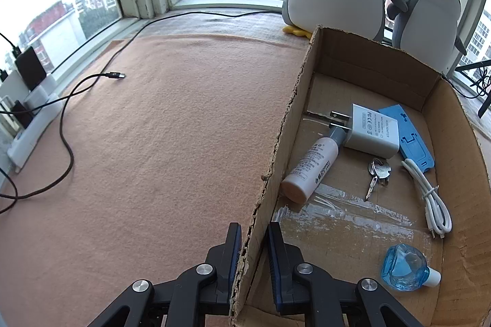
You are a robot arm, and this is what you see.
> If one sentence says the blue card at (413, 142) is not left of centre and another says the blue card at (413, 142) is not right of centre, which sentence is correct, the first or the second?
The first.
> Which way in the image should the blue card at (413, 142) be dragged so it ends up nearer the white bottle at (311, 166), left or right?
Left.
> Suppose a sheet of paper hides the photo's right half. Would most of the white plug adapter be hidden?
Yes.
